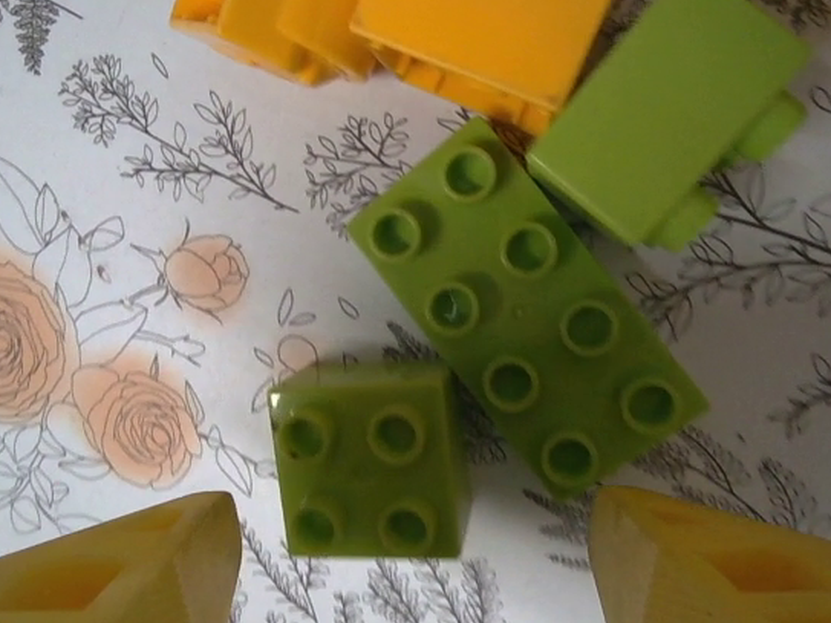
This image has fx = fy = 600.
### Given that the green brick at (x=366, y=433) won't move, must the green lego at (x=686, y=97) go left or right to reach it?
left

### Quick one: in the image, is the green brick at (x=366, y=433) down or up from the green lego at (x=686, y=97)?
down

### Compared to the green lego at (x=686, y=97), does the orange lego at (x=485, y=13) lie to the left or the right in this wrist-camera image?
left

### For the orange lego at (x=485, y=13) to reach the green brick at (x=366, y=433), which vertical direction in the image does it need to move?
down

